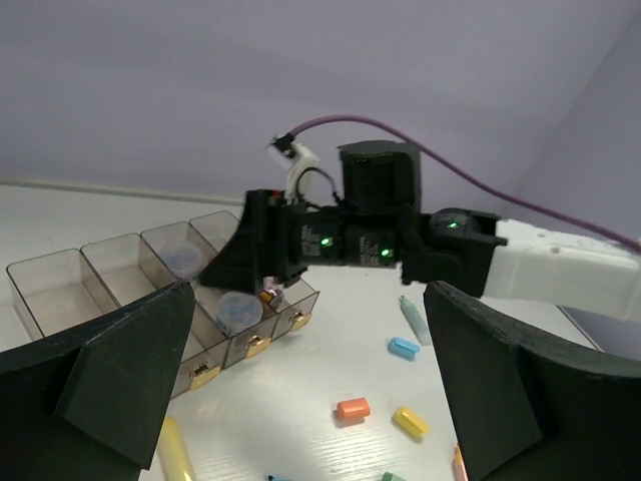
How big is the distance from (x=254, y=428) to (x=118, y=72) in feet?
1.86

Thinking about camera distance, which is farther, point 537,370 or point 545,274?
point 545,274

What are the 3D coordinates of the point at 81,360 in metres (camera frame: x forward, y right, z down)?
(0.083, -0.052, 0.024)

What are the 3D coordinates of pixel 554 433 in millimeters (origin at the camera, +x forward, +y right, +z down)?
(67, 40, 33)

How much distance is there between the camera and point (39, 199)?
0.63 meters

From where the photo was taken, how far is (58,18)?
550mm

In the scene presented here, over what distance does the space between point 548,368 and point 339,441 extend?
1.494ft

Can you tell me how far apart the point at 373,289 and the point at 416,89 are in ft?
1.34

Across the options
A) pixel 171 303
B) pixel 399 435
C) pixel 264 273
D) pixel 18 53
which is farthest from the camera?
pixel 18 53

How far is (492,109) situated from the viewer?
2.847 ft

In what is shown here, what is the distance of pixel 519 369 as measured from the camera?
0.08 metres

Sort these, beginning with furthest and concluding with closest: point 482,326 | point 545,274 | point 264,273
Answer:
1. point 264,273
2. point 545,274
3. point 482,326

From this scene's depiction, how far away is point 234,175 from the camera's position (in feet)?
2.61

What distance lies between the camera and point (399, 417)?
0.51m

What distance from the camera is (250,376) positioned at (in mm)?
503

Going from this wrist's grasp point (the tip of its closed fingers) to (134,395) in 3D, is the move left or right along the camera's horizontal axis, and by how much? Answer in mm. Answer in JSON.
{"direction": "left", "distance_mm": 46}

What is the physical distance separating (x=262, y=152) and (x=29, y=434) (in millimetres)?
746

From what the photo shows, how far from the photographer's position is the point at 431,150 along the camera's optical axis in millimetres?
895

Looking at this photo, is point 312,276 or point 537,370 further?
point 312,276

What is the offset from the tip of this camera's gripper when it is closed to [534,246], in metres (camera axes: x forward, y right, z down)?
(0.138, 0.162, -0.016)

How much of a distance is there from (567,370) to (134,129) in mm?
753

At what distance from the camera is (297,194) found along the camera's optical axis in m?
0.37

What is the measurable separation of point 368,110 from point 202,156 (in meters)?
0.34

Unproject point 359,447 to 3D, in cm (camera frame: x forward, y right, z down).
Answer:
(47.2, 4.3, 24.4)

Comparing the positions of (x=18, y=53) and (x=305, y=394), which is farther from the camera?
(x=18, y=53)

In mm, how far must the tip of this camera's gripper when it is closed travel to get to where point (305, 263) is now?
192

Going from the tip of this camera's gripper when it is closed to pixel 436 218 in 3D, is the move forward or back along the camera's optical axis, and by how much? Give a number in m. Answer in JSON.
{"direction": "forward", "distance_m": 0.161}
